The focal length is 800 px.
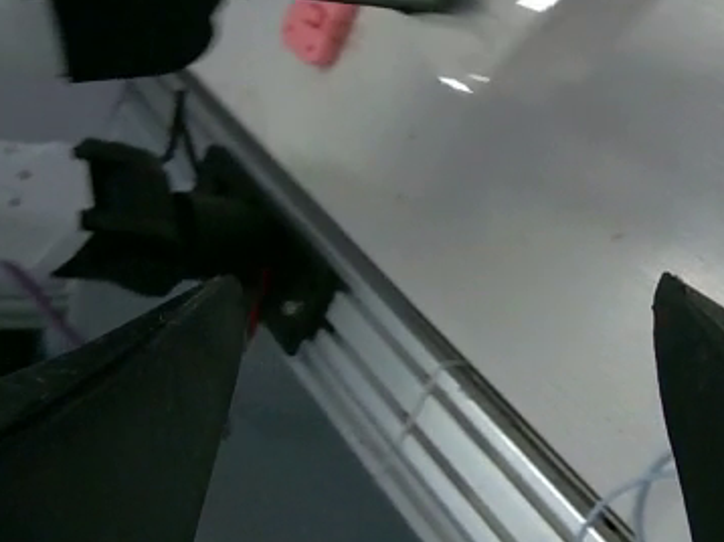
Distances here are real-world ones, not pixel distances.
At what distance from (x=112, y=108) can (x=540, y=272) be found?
1.826 ft

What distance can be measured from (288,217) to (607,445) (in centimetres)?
29.0

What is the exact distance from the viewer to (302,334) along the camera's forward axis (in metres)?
0.554

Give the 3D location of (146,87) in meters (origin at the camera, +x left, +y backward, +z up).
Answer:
(0.203, -0.778, 0.176)

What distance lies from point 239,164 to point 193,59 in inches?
11.18

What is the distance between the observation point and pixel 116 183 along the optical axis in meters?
0.510

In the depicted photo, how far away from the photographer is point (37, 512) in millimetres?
88

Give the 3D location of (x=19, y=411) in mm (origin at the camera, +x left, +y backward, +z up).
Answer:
(36, -91, -14)

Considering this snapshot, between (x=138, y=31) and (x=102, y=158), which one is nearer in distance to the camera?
(x=138, y=31)

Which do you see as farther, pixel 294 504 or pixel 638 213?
pixel 294 504

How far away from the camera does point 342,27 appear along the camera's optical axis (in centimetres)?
54.8

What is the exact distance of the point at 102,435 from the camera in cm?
10.1

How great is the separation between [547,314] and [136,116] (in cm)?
52.3

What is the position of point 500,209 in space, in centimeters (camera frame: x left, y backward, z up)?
(-7.8, -43.8, 3.5)

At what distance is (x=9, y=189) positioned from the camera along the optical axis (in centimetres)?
45.8

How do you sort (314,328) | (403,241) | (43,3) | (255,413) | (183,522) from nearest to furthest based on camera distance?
(183,522) < (43,3) < (403,241) < (314,328) < (255,413)

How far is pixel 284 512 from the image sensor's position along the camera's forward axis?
22.69 inches

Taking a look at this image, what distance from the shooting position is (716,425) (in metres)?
0.103

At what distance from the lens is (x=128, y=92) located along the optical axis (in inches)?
31.80

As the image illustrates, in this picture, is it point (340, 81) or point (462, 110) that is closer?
point (462, 110)

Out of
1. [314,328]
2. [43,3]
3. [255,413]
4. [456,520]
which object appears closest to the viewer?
[43,3]

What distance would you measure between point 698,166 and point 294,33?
12.97 inches

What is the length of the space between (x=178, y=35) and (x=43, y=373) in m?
0.259
